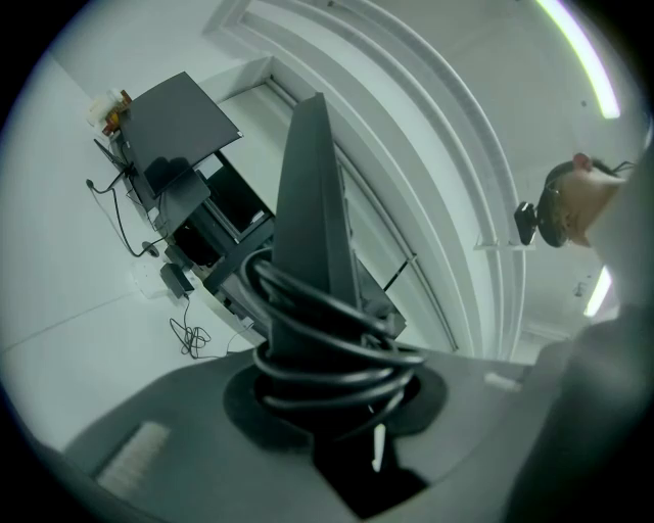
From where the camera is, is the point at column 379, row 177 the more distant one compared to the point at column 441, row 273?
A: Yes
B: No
B
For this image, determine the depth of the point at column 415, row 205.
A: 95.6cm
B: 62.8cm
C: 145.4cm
A
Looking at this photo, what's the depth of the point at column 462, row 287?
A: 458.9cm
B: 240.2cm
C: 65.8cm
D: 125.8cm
D
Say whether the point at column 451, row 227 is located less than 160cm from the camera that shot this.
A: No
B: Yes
B
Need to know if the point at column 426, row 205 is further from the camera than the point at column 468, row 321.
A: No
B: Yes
A
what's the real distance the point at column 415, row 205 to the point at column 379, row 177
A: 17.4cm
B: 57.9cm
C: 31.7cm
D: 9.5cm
C
